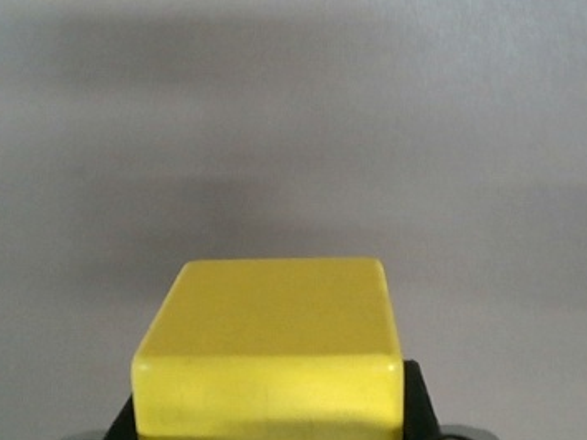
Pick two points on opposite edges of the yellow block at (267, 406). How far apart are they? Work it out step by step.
Actual span ≈ 5.0 cm
Edges: (134, 406), (402, 406)
Apparent span = 402 - 134 = 268 px
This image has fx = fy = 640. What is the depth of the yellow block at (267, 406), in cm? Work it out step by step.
Depth = focal length × actual span / apparent span = 640 × 5.0 / 268 = 11.9 cm
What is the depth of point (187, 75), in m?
0.264
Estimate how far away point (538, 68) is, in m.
0.260
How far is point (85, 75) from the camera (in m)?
0.265
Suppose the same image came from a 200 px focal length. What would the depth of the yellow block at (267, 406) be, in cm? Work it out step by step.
Depth = focal length × actual span / apparent span = 200 × 5.0 / 268 = 3.7 cm
